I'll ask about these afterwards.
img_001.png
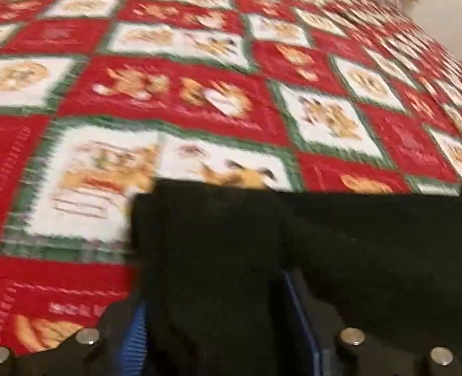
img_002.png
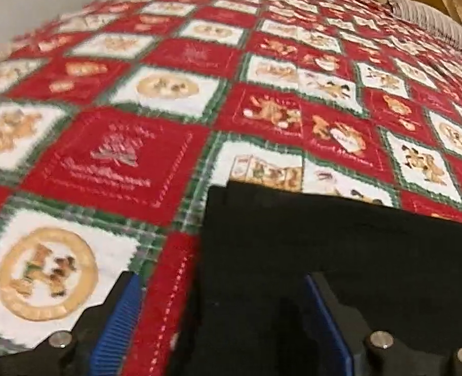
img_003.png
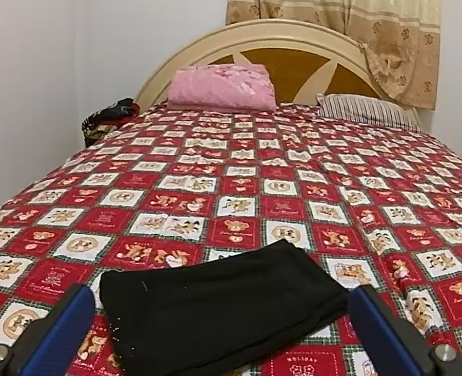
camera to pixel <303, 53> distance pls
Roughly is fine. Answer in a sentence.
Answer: Pixel <303, 53> sits about 1787 mm away.
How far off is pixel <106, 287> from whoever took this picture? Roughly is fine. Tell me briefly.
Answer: 335 mm, roughly.
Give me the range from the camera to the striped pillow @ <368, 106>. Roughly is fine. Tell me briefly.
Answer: Depth: 1600 mm.
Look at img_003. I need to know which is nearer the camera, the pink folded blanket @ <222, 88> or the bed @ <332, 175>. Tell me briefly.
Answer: Closer: the bed
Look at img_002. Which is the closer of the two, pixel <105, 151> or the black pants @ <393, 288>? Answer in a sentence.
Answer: The black pants @ <393, 288> are nearer.
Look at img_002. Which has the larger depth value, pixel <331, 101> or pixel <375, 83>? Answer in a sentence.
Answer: That would be pixel <375, 83>.
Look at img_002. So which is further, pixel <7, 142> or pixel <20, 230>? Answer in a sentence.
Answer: Pixel <7, 142> is the farther one.
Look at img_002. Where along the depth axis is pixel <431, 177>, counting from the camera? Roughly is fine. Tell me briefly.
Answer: Roughly 248 mm.
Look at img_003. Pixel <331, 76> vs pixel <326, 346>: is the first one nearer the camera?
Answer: no
